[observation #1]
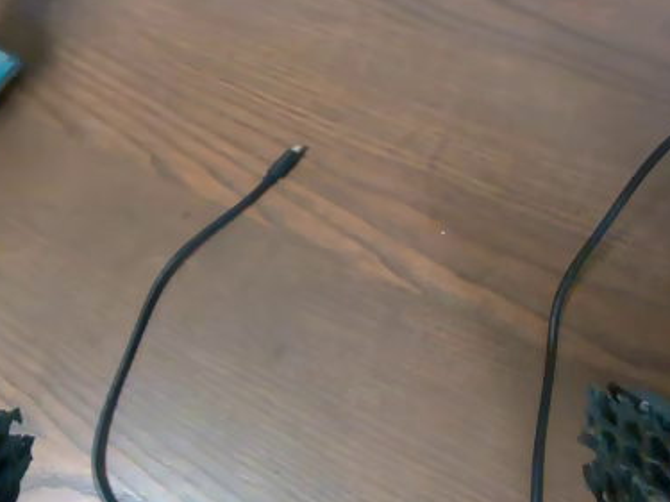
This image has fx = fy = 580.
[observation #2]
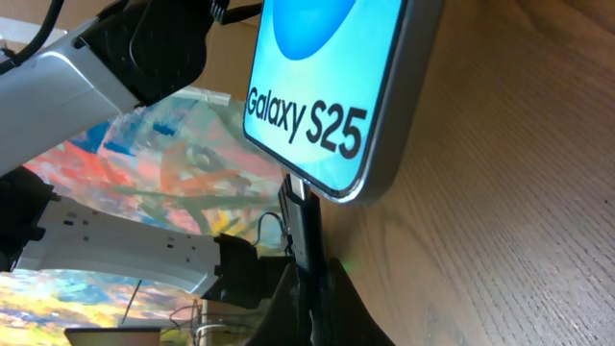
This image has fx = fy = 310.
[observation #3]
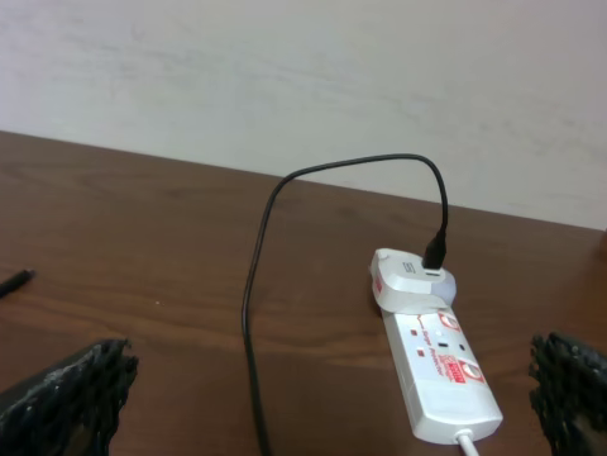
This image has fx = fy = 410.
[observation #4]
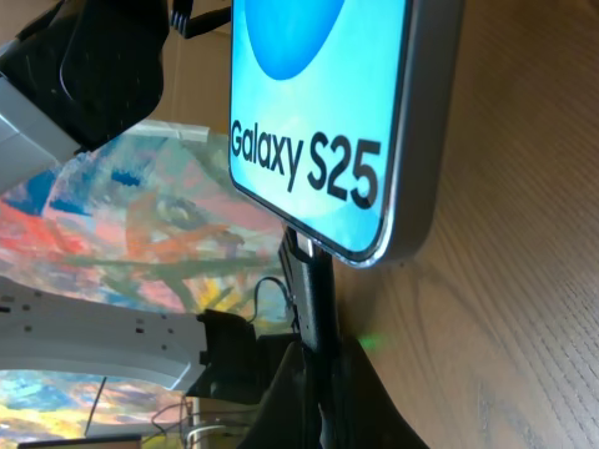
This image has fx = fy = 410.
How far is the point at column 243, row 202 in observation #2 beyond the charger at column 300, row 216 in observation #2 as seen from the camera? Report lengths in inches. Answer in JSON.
{"estimate_in": 46.0}

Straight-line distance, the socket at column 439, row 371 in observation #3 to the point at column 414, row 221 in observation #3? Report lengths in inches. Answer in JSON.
{"estimate_in": 11.9}

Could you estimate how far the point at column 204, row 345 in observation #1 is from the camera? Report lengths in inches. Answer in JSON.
{"estimate_in": 13.8}

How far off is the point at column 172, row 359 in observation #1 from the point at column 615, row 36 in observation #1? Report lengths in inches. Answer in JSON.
{"estimate_in": 14.7}

